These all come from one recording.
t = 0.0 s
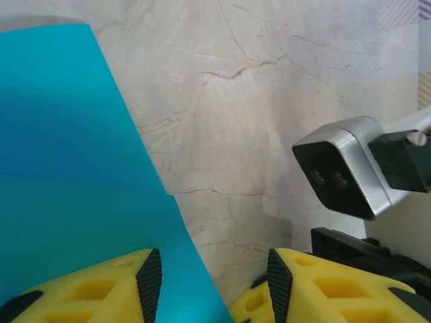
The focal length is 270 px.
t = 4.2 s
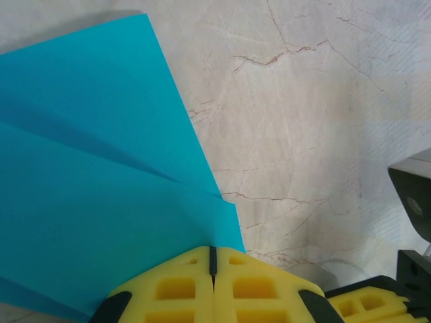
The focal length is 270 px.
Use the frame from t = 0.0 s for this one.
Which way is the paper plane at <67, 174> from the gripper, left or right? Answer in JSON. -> {"answer": "left"}
